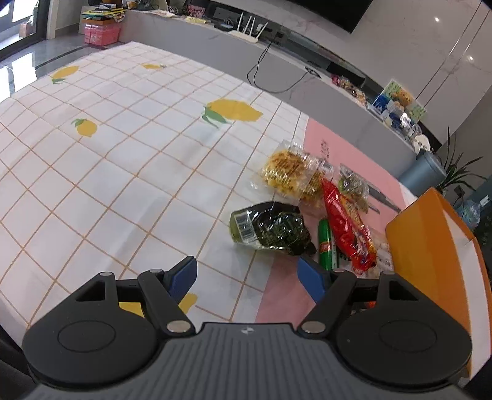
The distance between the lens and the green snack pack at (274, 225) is 232 millimetres.
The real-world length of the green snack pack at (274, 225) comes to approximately 85 millimetres.
